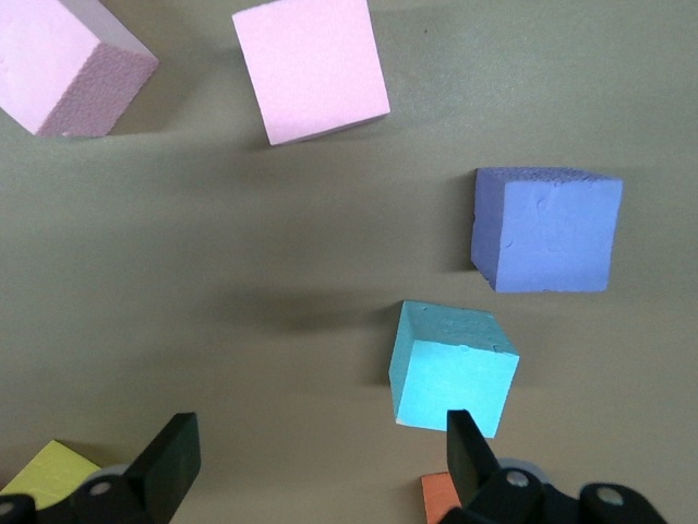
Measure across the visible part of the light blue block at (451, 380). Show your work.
True size ≈ 7.8 cm
Edge pixels: (444, 430), (462, 309)
Apparent size = √((462 − 444)² + (430 − 309)²) = 122 px
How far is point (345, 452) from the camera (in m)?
0.332
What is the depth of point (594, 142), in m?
0.256
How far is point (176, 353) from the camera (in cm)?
30.9
